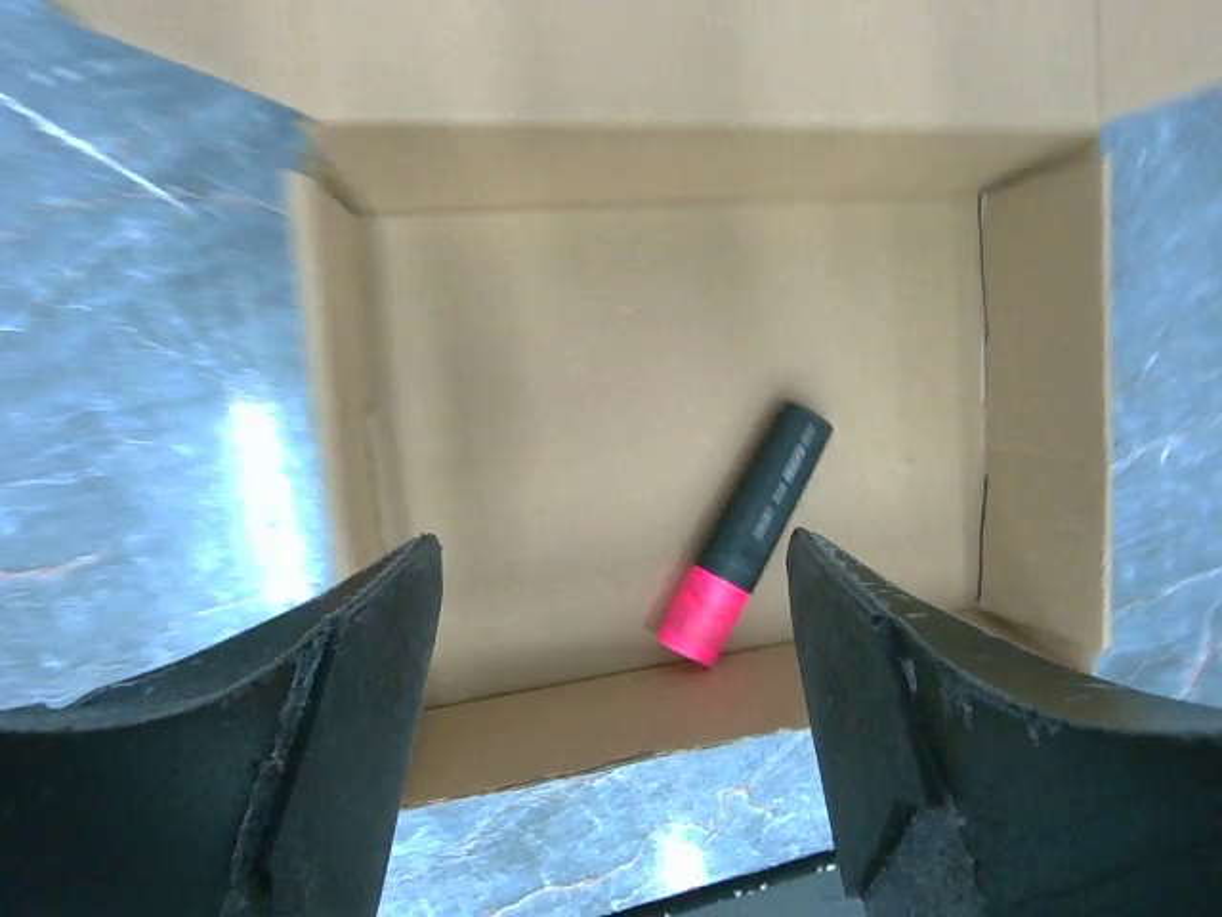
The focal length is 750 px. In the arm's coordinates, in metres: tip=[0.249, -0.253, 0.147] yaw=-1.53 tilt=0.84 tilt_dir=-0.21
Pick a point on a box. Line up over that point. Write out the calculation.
Box: pixel (600, 228)
Spot straight below the gripper: (525, 488)
Error right in the image ≈ 0.028 m
Error up in the image ≈ 0.095 m
Image right, in the arm's axes = (cos(yaw), sin(yaw)) = (cos(-1.53), sin(-1.53)) = (0.041, -0.999)
Image up, in the arm's axes = (-sin(yaw), cos(yaw)) = (0.999, 0.041)
Move = error right × image right + error up × image up = 0.028 × (0.041, -0.999) + 0.095 × (0.999, 0.041) = (0.096, -0.024) m
Target = tip + move = (0.249, -0.253) + (0.096, -0.024) = (0.345, -0.277) m
Length of the move = √(0.096² + (-0.024)²) = 0.099 m
Lined up already (within 0.02 m)? 0.099 ≥ 0.02, so no
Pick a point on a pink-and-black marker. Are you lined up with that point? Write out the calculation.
Pink-and-black marker: pixel (707, 606)
Spot straight below the gripper: (525, 488)
Error right in the image ≈ 0.066 m
Error up in the image ≈ -0.046 m
Image right, in the arm's axes = (cos(yaw), sin(yaw)) = (cos(-1.53), sin(-1.53)) = (0.041, -0.999)
Image up, in the arm's axes = (-sin(yaw), cos(yaw)) = (0.999, 0.041)
Move = error right × image right + error up × image up = 0.066 × (0.041, -0.999) + (-0.046) × (0.999, 0.041) = (-0.043, -0.068) m
Target = tip + move = (0.249, -0.253) + (-0.043, -0.068) = (0.206, -0.321) m
Length of the move = √((-0.043)² + (-0.068)²) = 0.080 m
Lined up (within 0.02 m)? 0.080 ≥ 0.02, so no
